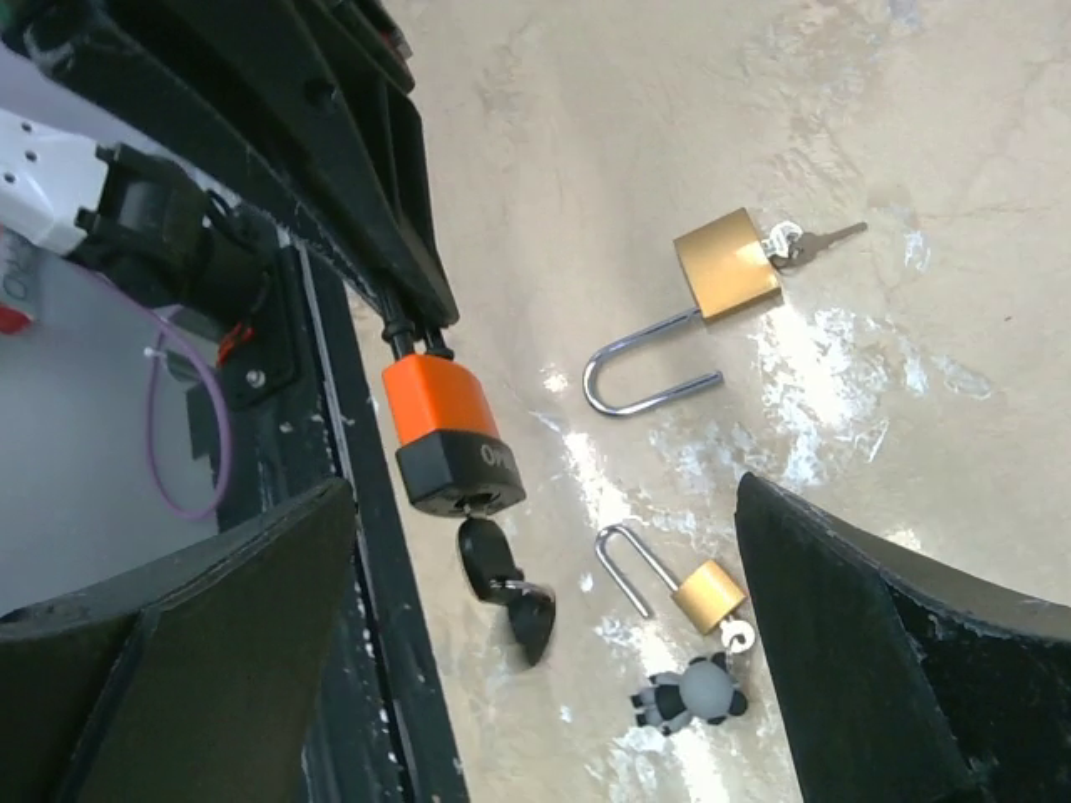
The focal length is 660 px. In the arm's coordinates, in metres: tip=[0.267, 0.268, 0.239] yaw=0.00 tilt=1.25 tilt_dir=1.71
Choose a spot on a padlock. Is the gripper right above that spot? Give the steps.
Padlock: at (708, 594)
Going straight down, the gripper lands at: (711, 578)
Gap right in the picture ≈ -0.002 m
Gap up in the picture ≈ -0.007 m
Picture right, in the arm's axes = (cos(yaw), sin(yaw)) = (cos(0.00), sin(0.00)) = (1.000, 0.000)
Picture up, in the arm's axes = (-sin(yaw), cos(yaw)) = (0.000, 1.000)
Move = gap right × picture right + gap up × picture up = -0.002 × (1.000, 0.000) + (-0.007) × (0.000, 1.000) = (-0.002, -0.007) m
Goal = tip + move = (0.267, 0.268) + (-0.002, -0.007) = (0.265, 0.261) m
Length of the move = √((-0.002)² + (-0.007)²) = 0.007 m
Lined up (within 0.02 m)? 0.007 < 0.02, so yes
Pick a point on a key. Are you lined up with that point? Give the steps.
Key: at (809, 243)
Going straight down, the gripper lands at: (711, 578)
Gap right in the picture ≈ 0.070 m
Gap up in the picture ≈ 0.177 m
Picture right, in the arm's axes = (cos(yaw), sin(yaw)) = (cos(0.00), sin(0.00)) = (1.000, 0.000)
Picture up, in the arm's axes = (-sin(yaw), cos(yaw)) = (0.000, 1.000)
Move = gap right × picture right + gap up × picture up = 0.070 × (1.000, 0.000) + 0.177 × (0.000, 1.000) = (0.070, 0.177) m
Goal = tip + move = (0.267, 0.268) + (0.070, 0.177) = (0.337, 0.445) m
Length of the move = √(0.070² + 0.177²) = 0.190 m
Lined up (within 0.02 m)? 0.190 ≥ 0.02, so no
